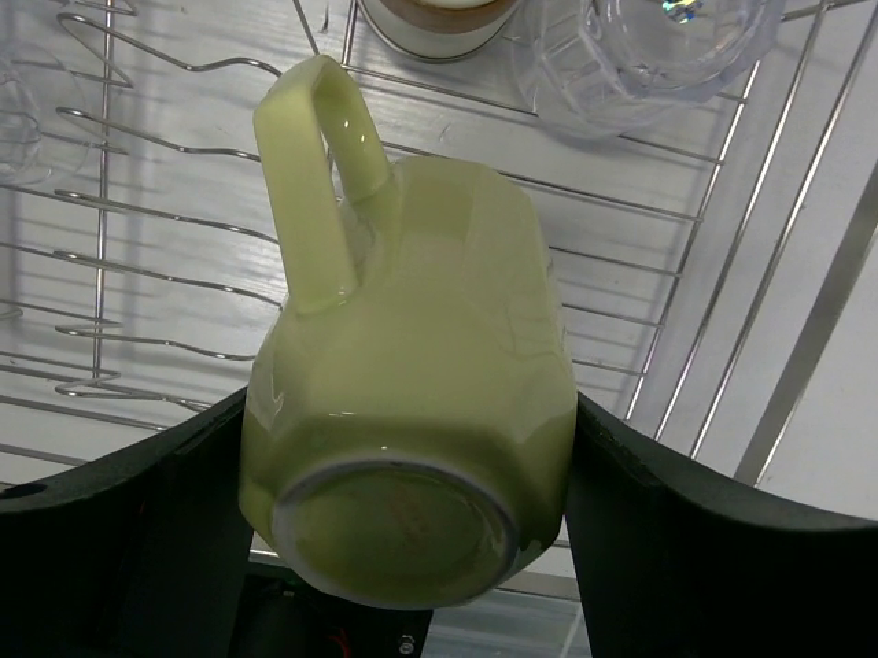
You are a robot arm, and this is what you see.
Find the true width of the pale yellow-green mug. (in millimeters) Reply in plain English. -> The true width of the pale yellow-green mug is 62 millimeters.
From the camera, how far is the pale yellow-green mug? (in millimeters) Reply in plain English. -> Along the camera's viewing axis, the pale yellow-green mug is 90 millimeters out.
